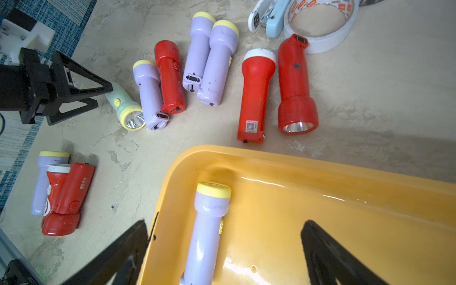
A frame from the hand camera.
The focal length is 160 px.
[request] When handing tools across in bottom-to-top image order, which of the tape roll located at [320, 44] or the pale green flashlight located at [129, 110] passes over first?
1. the tape roll 2. the pale green flashlight
[reply] 2.
[request] Is the list [the lilac flashlight located at [224, 39], the tape roll] already sorted by image x from smallest to largest, with x growing rightward?
1. no 2. yes
[reply] 2.
[request] To pass between the pale green flashlight located at [129, 110] and the tape roll without going around either, which side of the tape roll should the fingers skim past, right or left?
1. right 2. left
[reply] 2.
[request] Sorting by position in the frame with the highest in the image listed first, which of the pale green flashlight located at [129, 110] or the tape roll comes first?
1. the pale green flashlight 2. the tape roll
[reply] 2.
[request] If the photo were rotated 180 degrees, which side of the red flashlight located at [298, 115] would the pale green flashlight located at [129, 110] be on, left or right?
1. right 2. left
[reply] 1.
